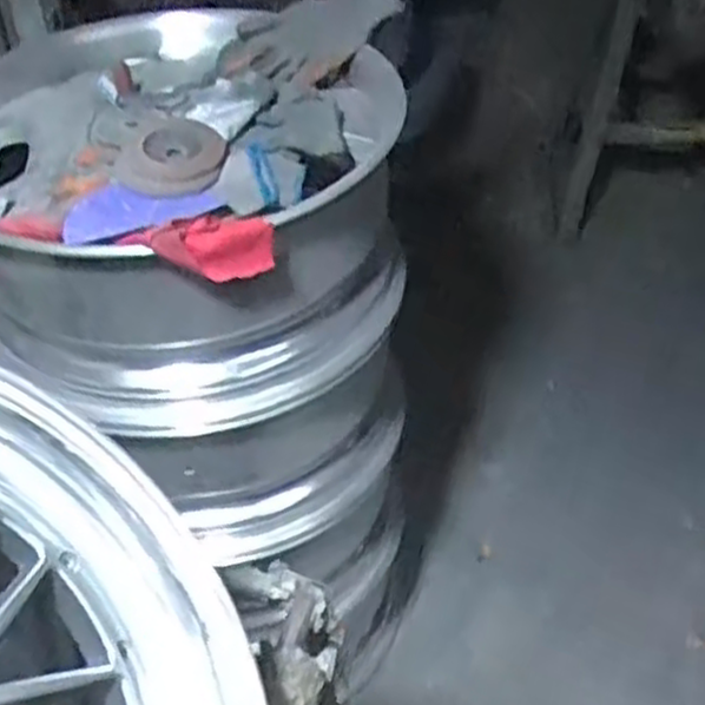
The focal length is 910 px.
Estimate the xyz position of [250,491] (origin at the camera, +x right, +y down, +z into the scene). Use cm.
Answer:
(-11.6, 15.8, 103.7)

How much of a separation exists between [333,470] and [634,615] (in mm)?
636

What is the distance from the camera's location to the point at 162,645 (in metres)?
0.56

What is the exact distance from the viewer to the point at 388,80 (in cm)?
99.6

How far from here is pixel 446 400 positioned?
2.29 metres

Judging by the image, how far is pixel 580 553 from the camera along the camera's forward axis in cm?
151.0

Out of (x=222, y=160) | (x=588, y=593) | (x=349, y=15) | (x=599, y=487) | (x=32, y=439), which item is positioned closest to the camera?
(x=32, y=439)

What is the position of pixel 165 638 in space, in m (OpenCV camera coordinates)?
(-0.115, 0.175, 0.557)

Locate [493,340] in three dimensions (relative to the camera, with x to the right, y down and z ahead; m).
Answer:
(0.347, -0.030, 2.263)

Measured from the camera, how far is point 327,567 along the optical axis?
1306 millimetres

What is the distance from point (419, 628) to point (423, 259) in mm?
1001

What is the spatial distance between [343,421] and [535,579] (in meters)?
0.58

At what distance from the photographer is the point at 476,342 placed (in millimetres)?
2269

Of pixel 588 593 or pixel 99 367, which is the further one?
pixel 588 593

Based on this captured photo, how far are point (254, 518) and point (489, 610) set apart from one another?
0.53m

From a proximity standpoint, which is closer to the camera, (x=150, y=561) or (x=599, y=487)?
(x=150, y=561)

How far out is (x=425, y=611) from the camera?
57.44 inches

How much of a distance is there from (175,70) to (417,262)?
122.3 centimetres

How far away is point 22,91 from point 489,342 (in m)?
1.46

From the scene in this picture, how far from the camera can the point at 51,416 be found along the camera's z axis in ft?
1.82

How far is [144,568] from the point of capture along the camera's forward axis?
22.28 inches

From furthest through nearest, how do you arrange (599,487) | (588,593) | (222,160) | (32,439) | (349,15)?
1. (599,487)
2. (588,593)
3. (349,15)
4. (222,160)
5. (32,439)
